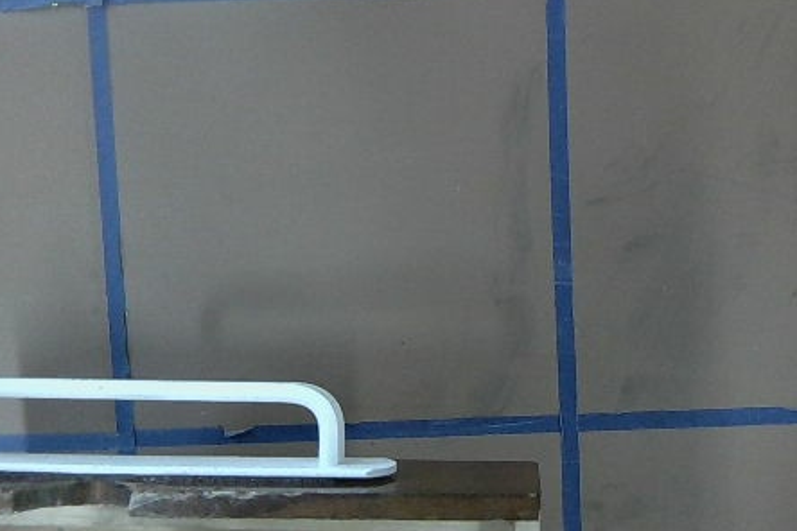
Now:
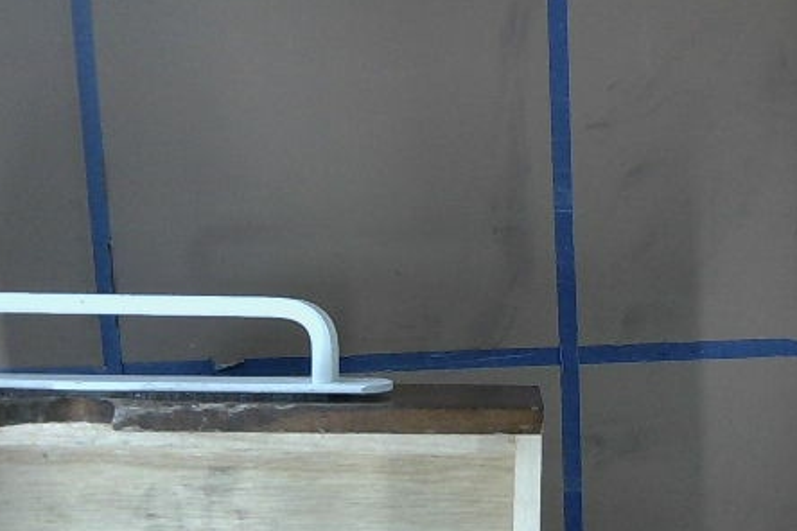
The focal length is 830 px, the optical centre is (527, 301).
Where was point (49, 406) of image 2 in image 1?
[67, 490]
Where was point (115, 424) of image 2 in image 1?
[131, 509]
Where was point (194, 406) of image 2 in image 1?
[206, 493]
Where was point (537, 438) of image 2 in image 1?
[534, 523]
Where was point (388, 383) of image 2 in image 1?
[392, 464]
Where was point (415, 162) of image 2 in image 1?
[420, 237]
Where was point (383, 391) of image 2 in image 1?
[387, 475]
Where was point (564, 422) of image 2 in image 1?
[564, 487]
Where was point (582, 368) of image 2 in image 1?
[581, 435]
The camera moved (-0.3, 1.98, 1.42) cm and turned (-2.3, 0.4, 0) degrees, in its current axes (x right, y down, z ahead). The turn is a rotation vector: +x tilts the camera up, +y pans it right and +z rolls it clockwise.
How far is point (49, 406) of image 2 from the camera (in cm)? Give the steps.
Same point in image 1: (67, 490)
Lens distortion: small
Corrected for the turn = (67, 490) rotated by (2.3, -0.4, 0) degrees = (63, 456)
Disparity in y = 456 - 406 = 50 px
Pixels from centre = 456 - 301 = 155 px
Depth = (focal length × move down - pixels from centre × move ahead) / disparity = (830 × 1.98 - 155 × 1.42) / 50 = (1643.4 - 220.1) / 50 = 1423.3 / 50 = 28.5 cm
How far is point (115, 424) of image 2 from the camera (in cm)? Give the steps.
Same point in image 1: (131, 509)
Lens distortion: small
Corrected for the turn = (131, 509) rotated by (2.3, -0.4, 0) degrees = (128, 475)
Disparity in y = 475 - 424 = 51 px
Pixels from centre = 475 - 301 = 174 px
Depth = (focal length × move down - pixels from centre × move ahead) / disparity = (830 × 1.98 - 174 × 1.42) / 51 = (1643.4 - 247.08) / 51 = 1396.32 / 51 = 27.4 cm
